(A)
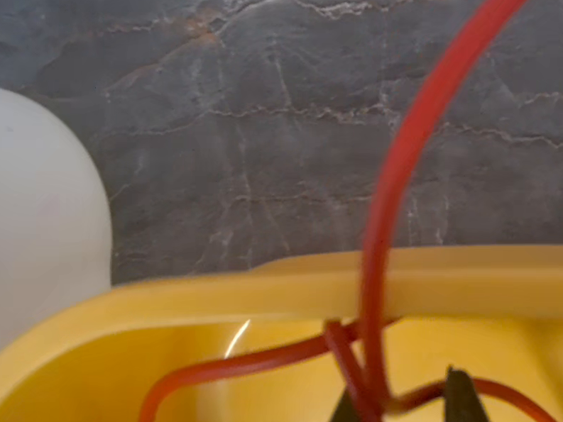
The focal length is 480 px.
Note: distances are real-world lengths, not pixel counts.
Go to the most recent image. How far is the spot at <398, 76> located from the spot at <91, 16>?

approximately 9.5 cm

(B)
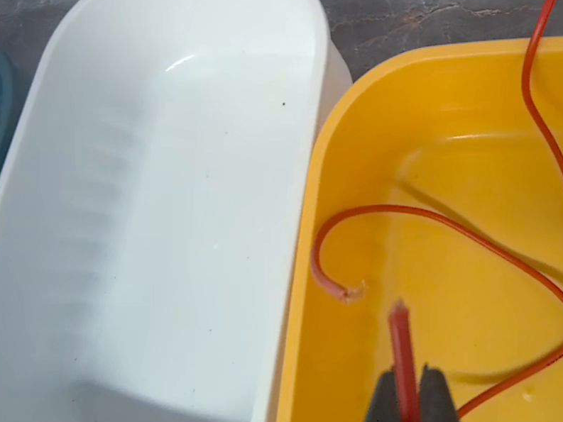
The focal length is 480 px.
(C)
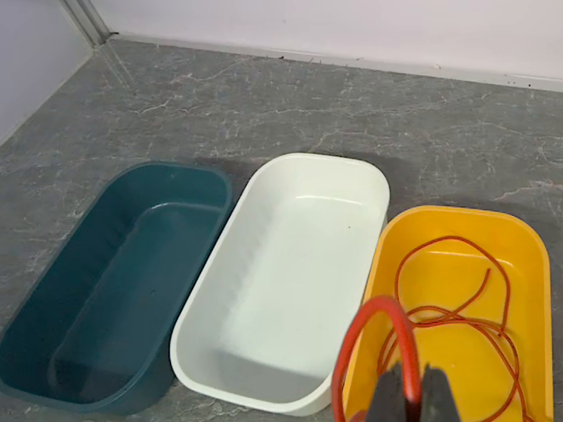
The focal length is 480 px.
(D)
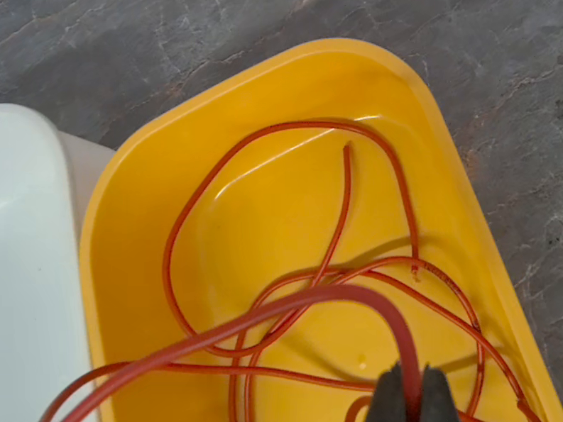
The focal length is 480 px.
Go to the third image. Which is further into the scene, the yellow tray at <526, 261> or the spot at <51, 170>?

the spot at <51, 170>

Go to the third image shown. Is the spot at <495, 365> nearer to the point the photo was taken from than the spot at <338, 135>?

yes

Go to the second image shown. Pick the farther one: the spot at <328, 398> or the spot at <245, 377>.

the spot at <245, 377>

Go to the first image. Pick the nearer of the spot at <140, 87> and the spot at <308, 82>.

the spot at <308, 82>

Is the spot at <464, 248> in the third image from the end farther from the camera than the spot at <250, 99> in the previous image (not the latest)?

no

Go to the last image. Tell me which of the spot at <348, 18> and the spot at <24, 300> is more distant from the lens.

the spot at <24, 300>

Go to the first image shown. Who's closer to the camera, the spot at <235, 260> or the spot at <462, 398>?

the spot at <462, 398>

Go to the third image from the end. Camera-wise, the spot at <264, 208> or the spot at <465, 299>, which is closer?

the spot at <465, 299>

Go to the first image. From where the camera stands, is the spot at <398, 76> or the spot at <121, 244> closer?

the spot at <398, 76>

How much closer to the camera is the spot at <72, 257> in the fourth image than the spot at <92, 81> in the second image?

5.6 cm

